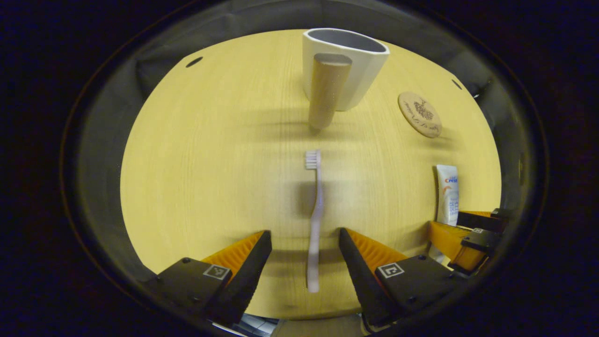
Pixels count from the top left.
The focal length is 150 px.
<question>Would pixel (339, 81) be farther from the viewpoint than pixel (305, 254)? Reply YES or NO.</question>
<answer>NO</answer>
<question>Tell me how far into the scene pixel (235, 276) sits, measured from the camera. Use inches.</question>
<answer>2.6 in</answer>
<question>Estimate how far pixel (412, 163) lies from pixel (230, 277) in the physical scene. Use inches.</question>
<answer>9.4 in</answer>
